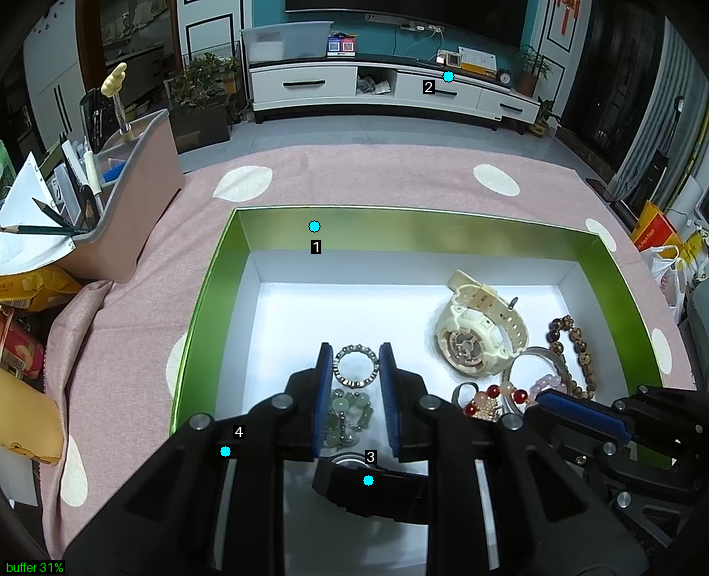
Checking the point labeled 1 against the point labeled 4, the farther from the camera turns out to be the point labeled 1.
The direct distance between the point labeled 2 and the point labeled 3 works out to 1.865m.
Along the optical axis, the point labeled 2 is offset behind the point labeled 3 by 1.169m.
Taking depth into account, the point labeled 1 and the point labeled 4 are 0.123m apart.
